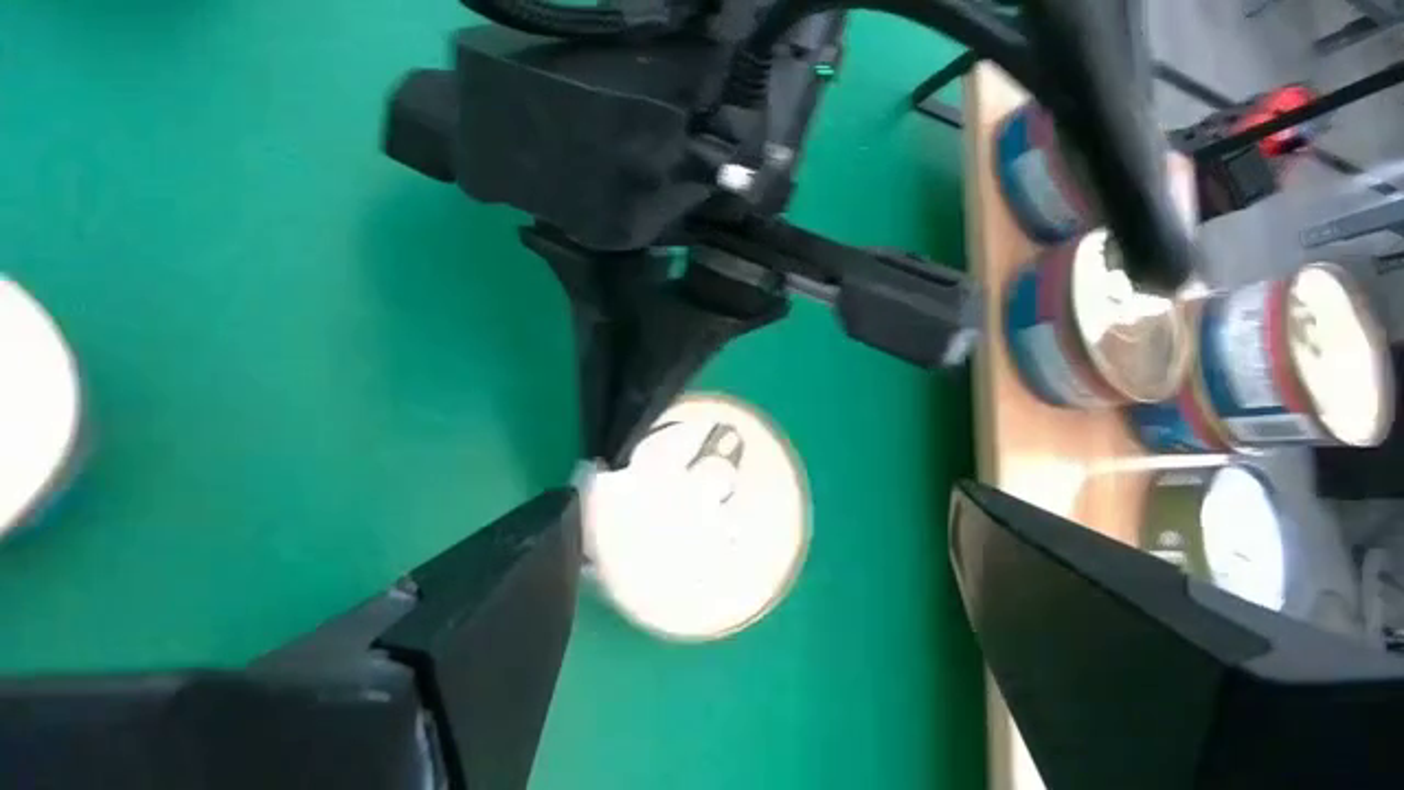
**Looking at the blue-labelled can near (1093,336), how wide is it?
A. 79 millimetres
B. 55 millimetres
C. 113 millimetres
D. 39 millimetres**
A.

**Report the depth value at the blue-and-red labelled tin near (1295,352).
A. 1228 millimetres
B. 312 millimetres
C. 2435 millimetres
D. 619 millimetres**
B.

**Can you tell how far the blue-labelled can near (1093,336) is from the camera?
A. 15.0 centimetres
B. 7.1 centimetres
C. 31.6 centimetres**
C.

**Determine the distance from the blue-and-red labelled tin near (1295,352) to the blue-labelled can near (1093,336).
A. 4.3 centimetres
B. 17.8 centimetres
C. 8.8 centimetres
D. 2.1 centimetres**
C.

